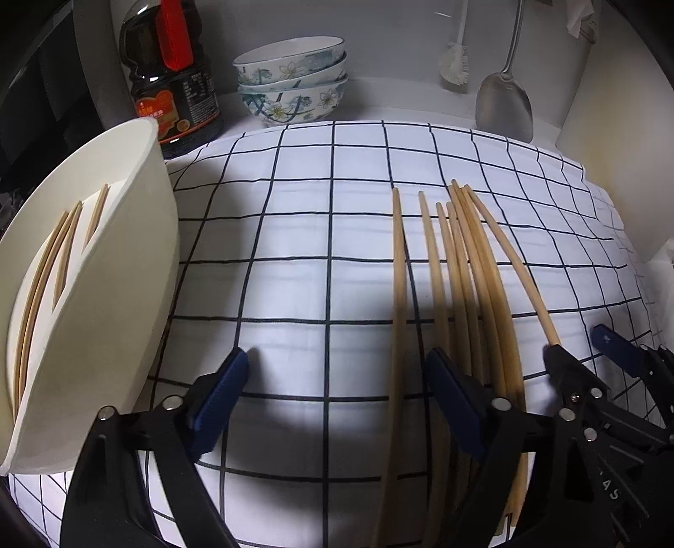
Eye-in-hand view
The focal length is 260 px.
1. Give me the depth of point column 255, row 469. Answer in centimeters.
Around 9.0 centimeters
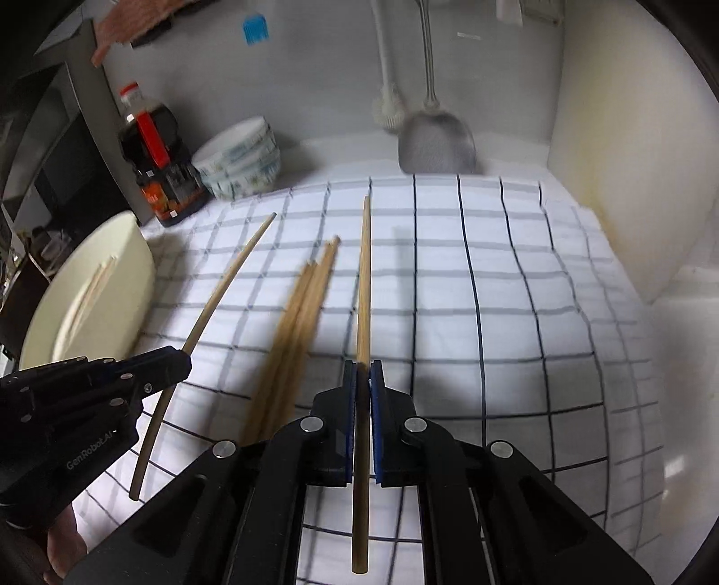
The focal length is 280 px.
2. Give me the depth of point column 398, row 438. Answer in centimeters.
Around 7.8 centimeters
